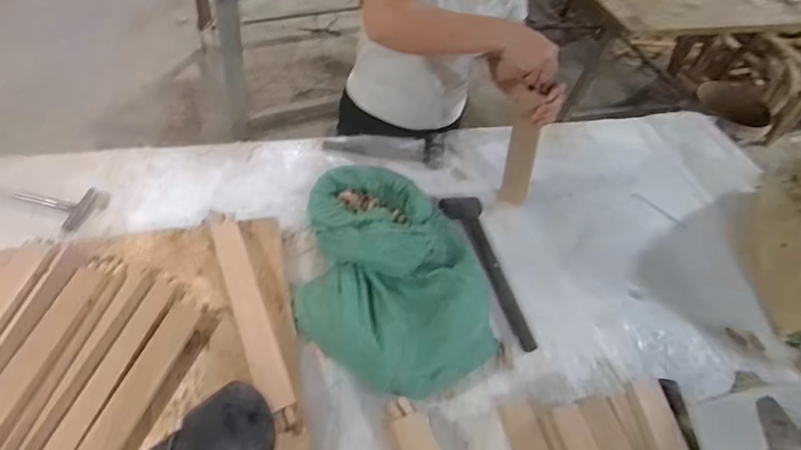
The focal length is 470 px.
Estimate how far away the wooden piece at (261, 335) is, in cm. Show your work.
Opposite edges: (232, 217), (295, 431)
True span: about 37.5 cm
Span in the image = sqrt((295 - 232)^2 + (431 - 217)^2) = 223 px
Depth = focal length * true span / span in the image = 470 * 37.5 / 223 = 79.0 cm
